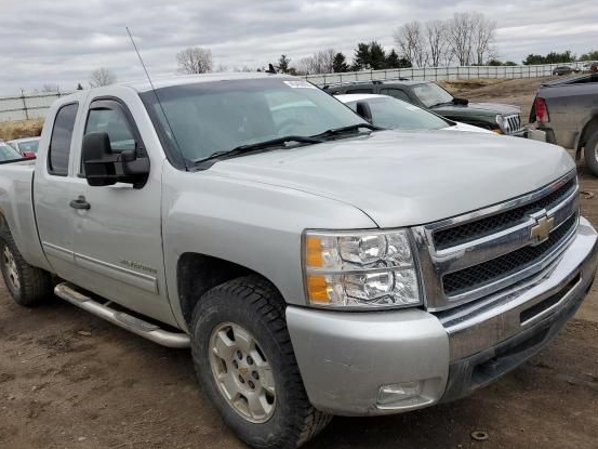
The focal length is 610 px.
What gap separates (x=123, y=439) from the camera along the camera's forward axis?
130 inches

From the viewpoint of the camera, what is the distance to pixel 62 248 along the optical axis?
14.2 ft

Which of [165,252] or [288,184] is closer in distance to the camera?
[288,184]

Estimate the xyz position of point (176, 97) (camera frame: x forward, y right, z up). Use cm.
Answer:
(371, -75, 78)

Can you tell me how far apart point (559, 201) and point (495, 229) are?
716 mm

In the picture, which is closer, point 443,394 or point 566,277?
point 443,394

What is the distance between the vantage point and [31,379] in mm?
4171

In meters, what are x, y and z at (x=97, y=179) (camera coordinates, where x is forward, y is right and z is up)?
(3.29, -1.10, 0.25)

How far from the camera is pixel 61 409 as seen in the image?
146 inches

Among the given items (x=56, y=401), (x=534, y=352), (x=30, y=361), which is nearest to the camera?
(x=534, y=352)

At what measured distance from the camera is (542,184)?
2.95 m

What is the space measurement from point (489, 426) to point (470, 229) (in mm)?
1160

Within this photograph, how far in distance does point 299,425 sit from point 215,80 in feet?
7.75

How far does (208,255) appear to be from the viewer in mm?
2984

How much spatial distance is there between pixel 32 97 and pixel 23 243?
42.8m

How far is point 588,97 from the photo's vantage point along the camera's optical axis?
8453mm

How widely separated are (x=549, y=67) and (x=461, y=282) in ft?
252

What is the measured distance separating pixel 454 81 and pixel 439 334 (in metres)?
54.2

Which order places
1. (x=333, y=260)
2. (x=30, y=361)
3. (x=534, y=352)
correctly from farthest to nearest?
(x=30, y=361) → (x=534, y=352) → (x=333, y=260)

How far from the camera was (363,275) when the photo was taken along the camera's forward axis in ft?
7.89

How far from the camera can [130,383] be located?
396 centimetres

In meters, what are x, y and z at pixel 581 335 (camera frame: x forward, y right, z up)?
(4.07, 1.86, -0.73)
